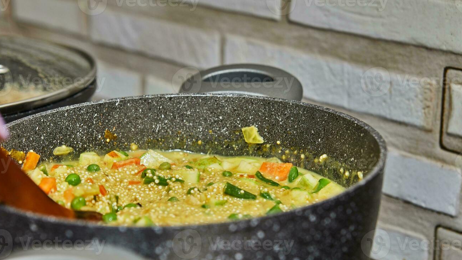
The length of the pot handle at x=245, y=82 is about 9 centimeters.
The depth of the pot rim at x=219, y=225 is 42 centimeters.
